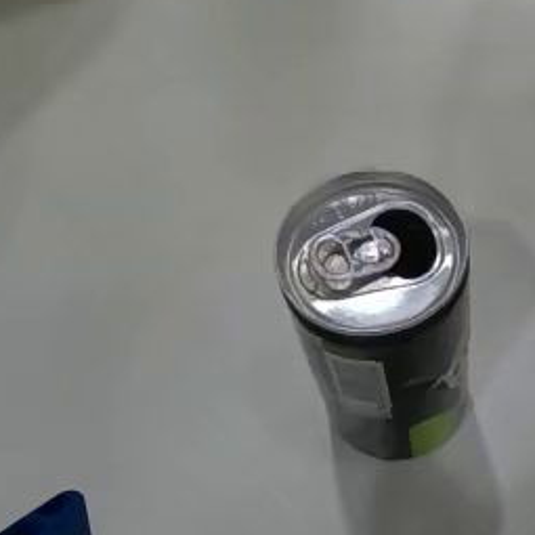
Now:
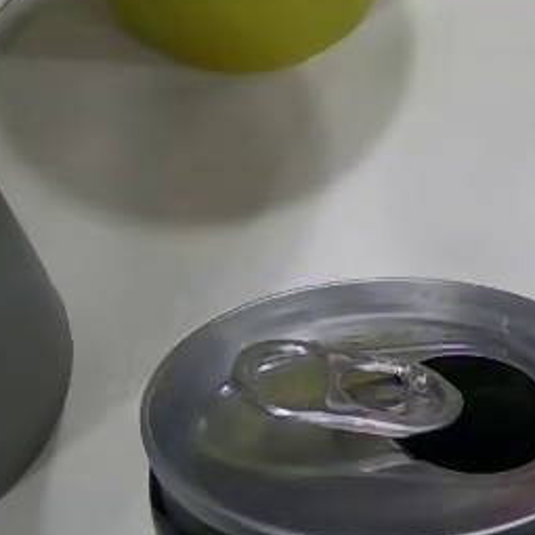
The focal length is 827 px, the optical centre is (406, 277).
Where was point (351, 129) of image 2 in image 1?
out of view
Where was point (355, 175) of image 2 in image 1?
out of view
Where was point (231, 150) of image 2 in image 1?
out of view
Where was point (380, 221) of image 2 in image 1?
out of view
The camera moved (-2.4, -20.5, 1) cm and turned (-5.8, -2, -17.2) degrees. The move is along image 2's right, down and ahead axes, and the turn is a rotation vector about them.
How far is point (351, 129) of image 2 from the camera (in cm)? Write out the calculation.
Same point in image 1: out of view, so can't triangulate
Depth by eye ≈ 43.4 cm
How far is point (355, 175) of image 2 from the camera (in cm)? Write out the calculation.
Same point in image 1: out of view, so can't triangulate
Depth by eye ≈ 42.2 cm
